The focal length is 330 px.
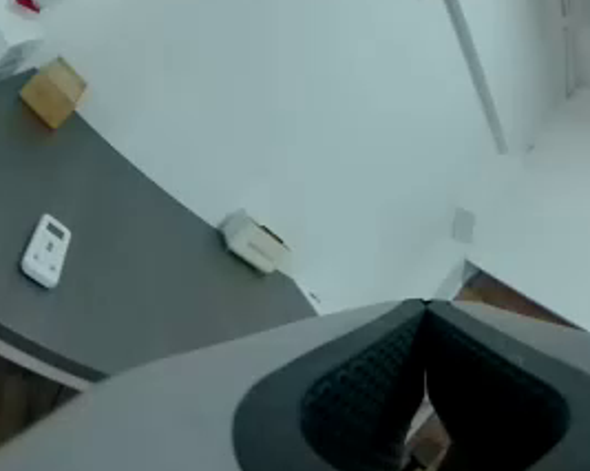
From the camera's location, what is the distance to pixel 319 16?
1015 mm

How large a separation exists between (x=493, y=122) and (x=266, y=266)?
1514mm

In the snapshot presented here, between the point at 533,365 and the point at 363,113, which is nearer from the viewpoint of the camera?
the point at 533,365

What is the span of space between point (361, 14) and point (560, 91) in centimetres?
185.6

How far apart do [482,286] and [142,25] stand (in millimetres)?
2151

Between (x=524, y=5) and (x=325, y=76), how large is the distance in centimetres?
131.2

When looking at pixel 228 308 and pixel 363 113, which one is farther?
pixel 363 113

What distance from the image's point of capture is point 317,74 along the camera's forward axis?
1129 millimetres

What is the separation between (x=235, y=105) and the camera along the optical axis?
1087 millimetres

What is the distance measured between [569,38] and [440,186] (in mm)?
1549

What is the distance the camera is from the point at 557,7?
52.21 inches

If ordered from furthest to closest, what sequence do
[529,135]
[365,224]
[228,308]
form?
1. [529,135]
2. [365,224]
3. [228,308]

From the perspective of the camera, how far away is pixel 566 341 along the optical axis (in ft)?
0.229

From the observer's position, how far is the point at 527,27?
1320 millimetres

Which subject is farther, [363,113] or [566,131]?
[566,131]

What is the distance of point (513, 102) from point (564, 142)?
607 mm

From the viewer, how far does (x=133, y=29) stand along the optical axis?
0.856 meters

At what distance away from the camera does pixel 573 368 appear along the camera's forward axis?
6.2cm

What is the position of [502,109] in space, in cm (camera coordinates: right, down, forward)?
(117.8, -69.9, 156.2)

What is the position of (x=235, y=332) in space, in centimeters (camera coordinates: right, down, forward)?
(-13.1, 20.9, 77.0)

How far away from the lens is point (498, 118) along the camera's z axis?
1584mm

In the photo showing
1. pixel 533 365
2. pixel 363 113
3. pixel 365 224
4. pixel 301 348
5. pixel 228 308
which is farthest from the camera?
pixel 365 224

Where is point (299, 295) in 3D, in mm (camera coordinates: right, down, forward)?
(14, 242, 1426)
